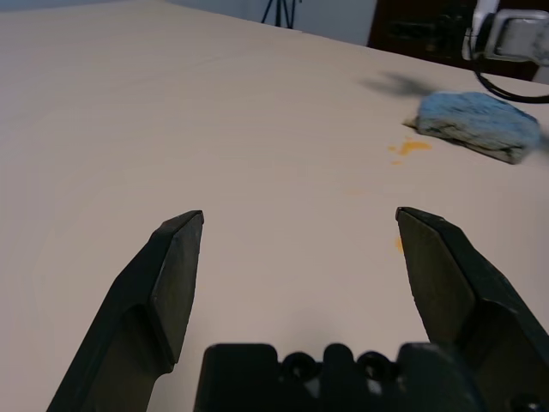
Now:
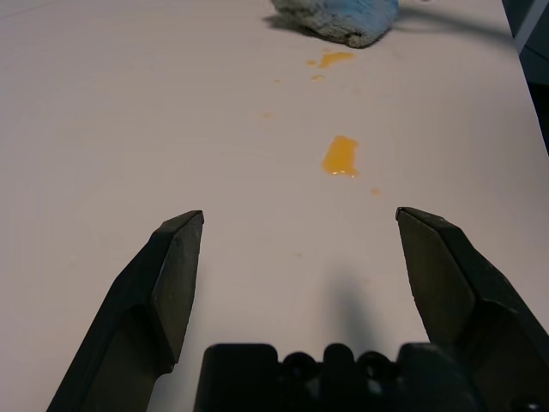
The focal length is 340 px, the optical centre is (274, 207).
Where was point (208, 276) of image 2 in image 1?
[293, 320]
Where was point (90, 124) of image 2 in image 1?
[204, 173]
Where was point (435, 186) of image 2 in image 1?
hidden
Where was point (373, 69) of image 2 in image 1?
[445, 158]
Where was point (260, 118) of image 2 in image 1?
[342, 189]
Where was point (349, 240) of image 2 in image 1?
[413, 313]
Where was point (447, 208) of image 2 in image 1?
hidden
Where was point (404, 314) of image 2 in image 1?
hidden
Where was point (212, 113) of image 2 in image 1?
[301, 179]
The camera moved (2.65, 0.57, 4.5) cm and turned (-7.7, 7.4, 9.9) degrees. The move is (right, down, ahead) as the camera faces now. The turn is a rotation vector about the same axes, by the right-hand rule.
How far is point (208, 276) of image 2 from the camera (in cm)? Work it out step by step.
Same point in image 1: (293, 320)
Lens distortion: small
With the camera's turn undone = (293, 320) rotated by (7.7, -7.4, -9.9) degrees = (264, 270)
Parallax in x = 264 - 208 = 56 px
Pixels from centre = 264 - 274 = -10 px
Depth = (focal length · move right - pixels from centre · move ahead) / parallax = (340 · 2.65 - (-10) · 4.5) / 56 = (901 - (-45)) / 56 = 946 / 56 = 16.9 cm
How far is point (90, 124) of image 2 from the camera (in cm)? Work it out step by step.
Same point in image 1: (204, 173)
Lens distortion: small
With the camera's turn undone = (204, 173) rotated by (7.7, -7.4, -9.9) degrees = (146, 141)
Parallax in x = 146 - 90 = 56 px
Pixels from centre = 146 - 274 = -128 px
Depth = (focal length · move right - pixels from centre · move ahead) / parallax = (340 · 2.65 - (-128) · 4.5) / 56 = (901 - (-576)) / 56 = 1477 / 56 = 26.4 cm
